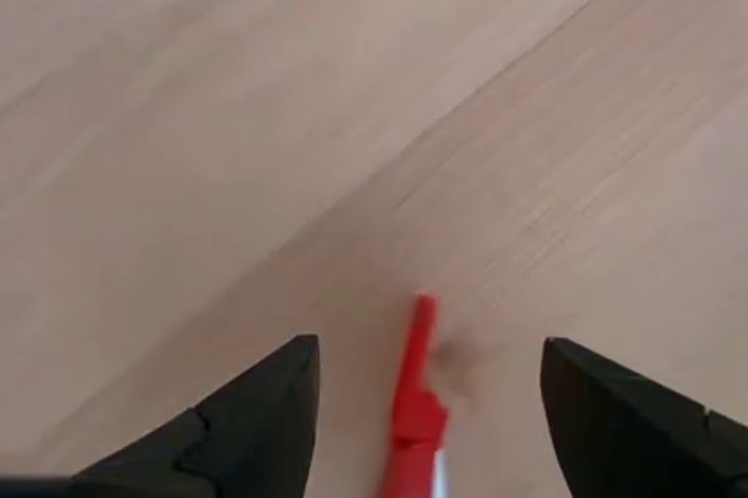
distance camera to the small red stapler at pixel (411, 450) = 14.6 cm.
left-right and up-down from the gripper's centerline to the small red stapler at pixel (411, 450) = Left 0.3 cm / down 3.9 cm.
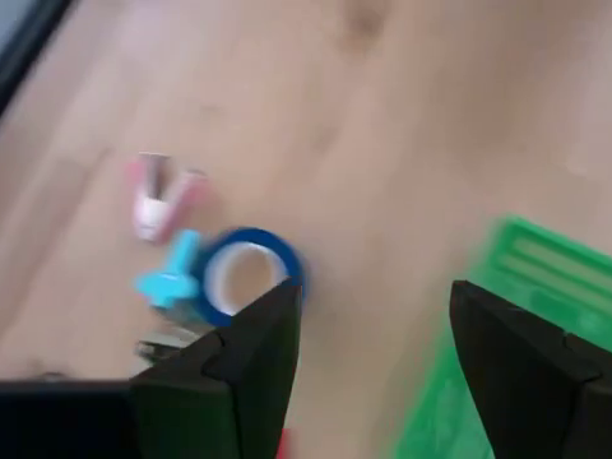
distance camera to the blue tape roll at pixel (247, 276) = 26.0 cm.
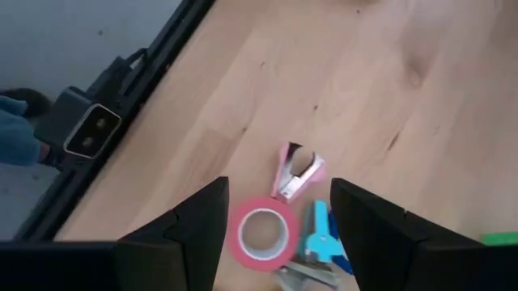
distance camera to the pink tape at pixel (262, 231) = 24.6 cm.
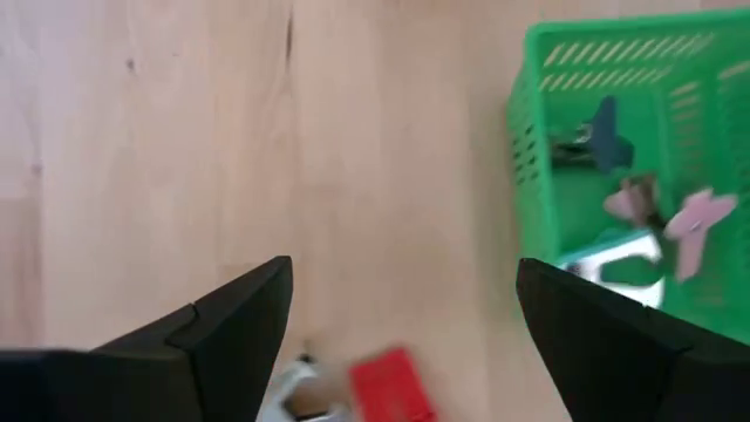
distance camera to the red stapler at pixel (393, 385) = 20.1 cm.
